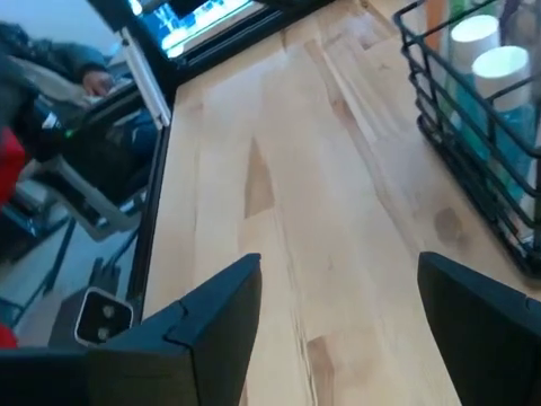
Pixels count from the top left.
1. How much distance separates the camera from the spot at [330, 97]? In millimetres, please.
Roughly 383 millimetres
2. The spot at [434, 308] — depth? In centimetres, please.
Roughly 9.0 centimetres
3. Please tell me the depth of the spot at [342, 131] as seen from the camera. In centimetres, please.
Roughly 34.0 centimetres
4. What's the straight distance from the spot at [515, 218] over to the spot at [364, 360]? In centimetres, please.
Roughly 11.3 centimetres
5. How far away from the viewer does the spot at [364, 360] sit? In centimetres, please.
Roughly 20.4 centimetres
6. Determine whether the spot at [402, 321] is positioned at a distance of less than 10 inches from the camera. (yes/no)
Yes
